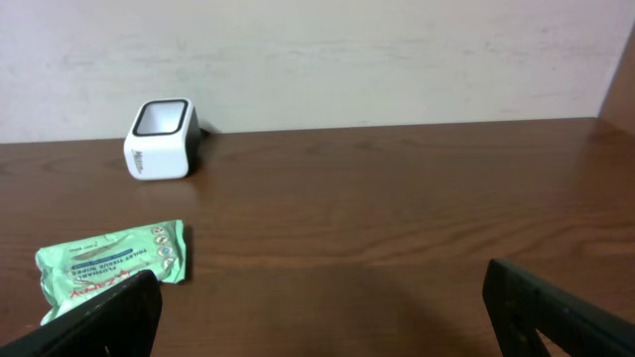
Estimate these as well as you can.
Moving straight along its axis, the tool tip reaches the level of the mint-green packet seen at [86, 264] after 155 millimetres.
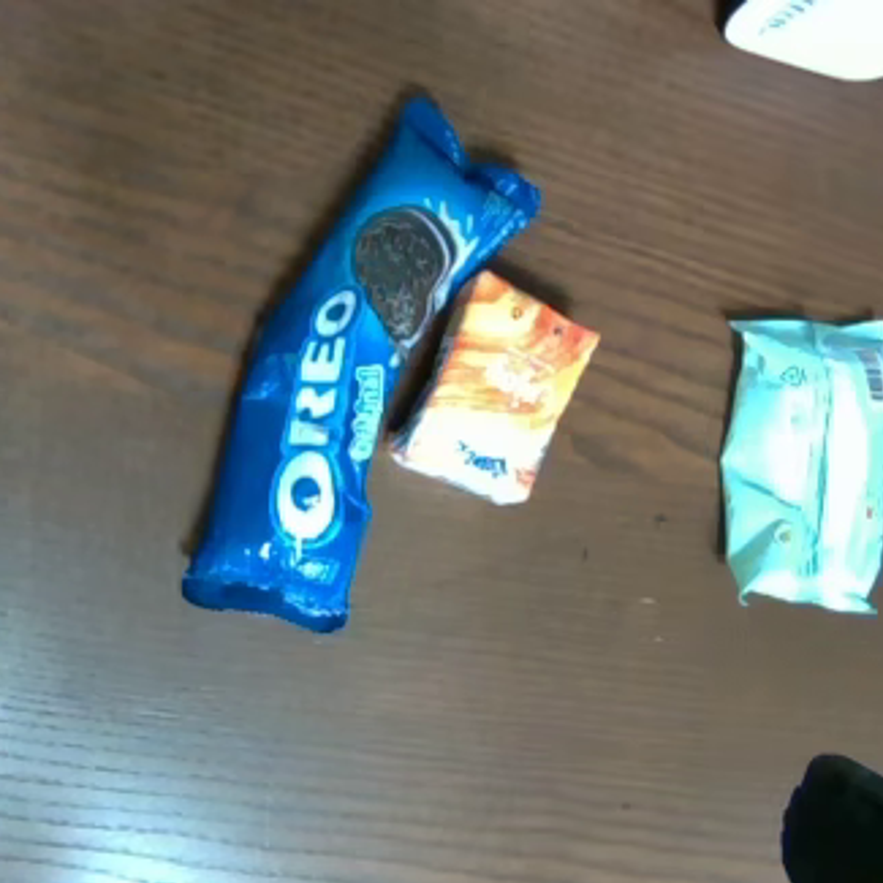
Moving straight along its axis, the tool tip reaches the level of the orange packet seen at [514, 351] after 233 millimetres.
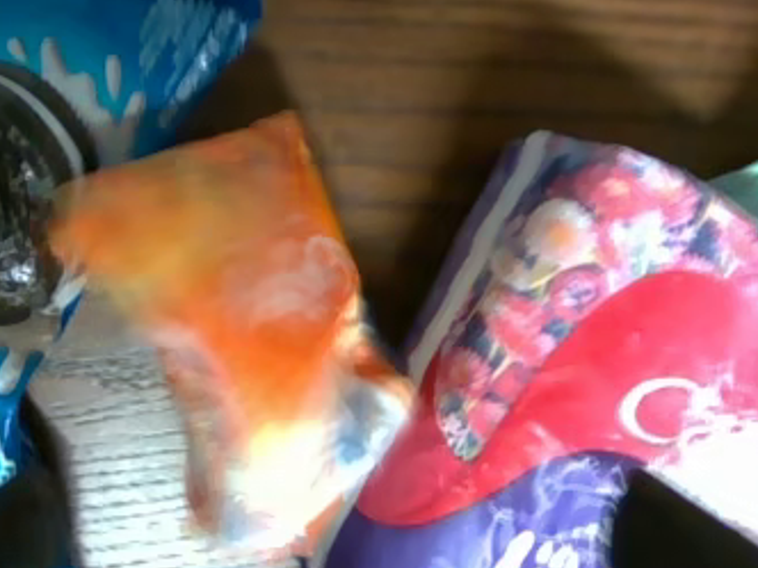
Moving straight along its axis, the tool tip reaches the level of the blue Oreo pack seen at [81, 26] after 64 millimetres.
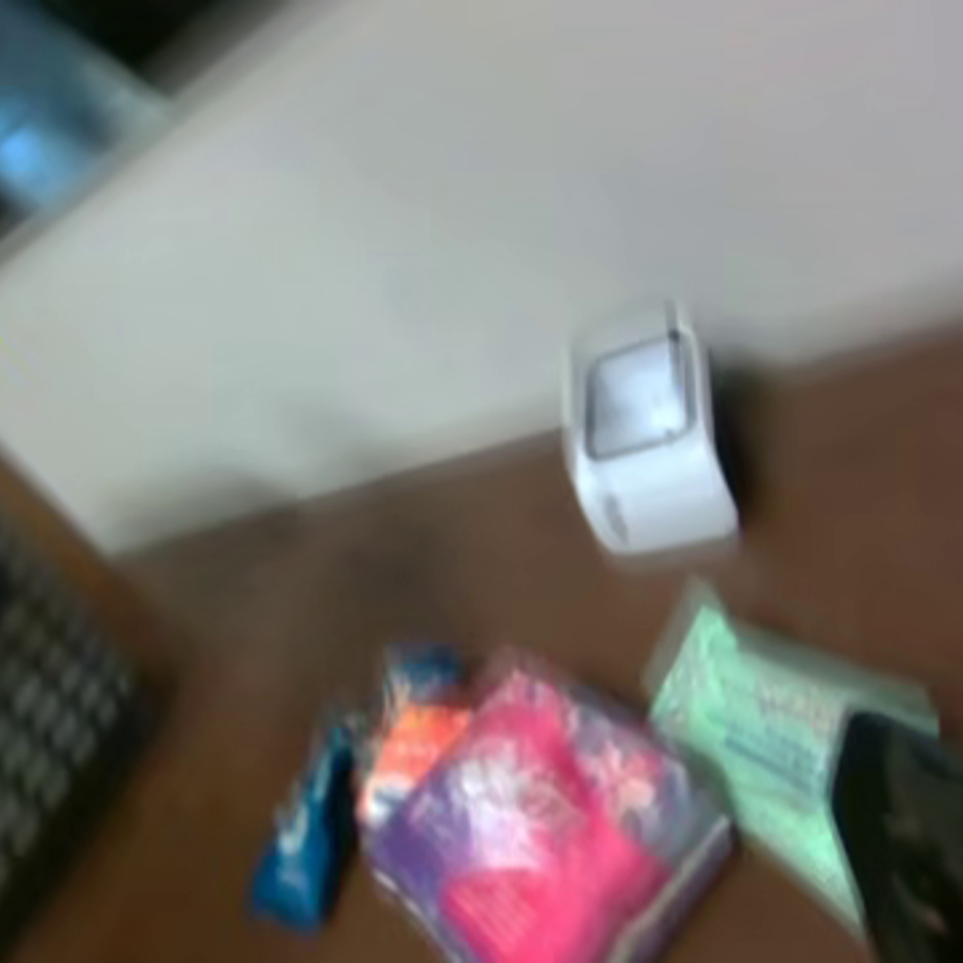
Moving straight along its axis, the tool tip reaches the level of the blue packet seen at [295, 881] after 269 millimetres.
